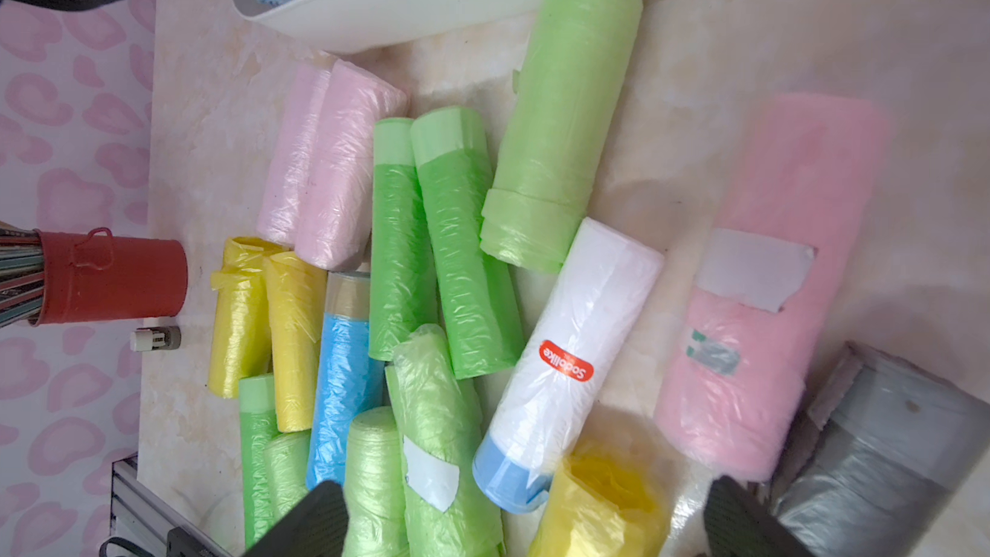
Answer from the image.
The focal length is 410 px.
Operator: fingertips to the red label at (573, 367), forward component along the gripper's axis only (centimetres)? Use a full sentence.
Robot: Depth-wise, along the approach, the red label at (573, 367) lies in front of the fingers by 9.3cm.
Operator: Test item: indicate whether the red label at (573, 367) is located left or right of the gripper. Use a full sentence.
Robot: Measured against the claw, the red label at (573, 367) lies right.
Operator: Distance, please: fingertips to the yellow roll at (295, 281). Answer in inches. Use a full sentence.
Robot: The distance separating the yellow roll at (295, 281) from the fingertips is 11.0in.
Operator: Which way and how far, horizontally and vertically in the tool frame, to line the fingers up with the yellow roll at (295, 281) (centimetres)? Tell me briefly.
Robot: Move the gripper 17.3cm to the left and 5.7cm down.
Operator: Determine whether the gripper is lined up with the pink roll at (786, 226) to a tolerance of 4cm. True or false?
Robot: False.
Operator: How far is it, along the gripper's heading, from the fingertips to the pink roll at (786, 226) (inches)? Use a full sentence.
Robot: In the pointing direction, the distance still to close between the jaws and the pink roll at (786, 226) is 2.8in.
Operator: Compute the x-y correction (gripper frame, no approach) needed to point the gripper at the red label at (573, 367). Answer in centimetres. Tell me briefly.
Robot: Move 2.5cm to the right and 3.7cm down.
